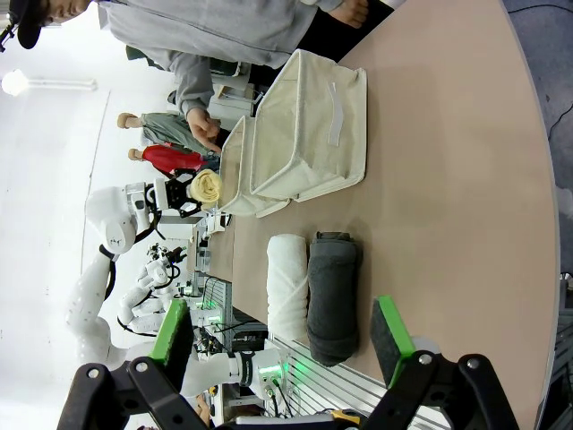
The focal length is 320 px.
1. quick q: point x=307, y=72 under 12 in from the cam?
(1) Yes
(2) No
(2) No
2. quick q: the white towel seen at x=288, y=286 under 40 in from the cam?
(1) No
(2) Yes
(2) Yes
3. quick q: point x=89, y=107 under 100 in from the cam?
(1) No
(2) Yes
(1) No
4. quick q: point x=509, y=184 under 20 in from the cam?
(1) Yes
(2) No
(1) Yes
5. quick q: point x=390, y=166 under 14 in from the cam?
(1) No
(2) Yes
(1) No
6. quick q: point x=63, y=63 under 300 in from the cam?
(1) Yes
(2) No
(1) Yes
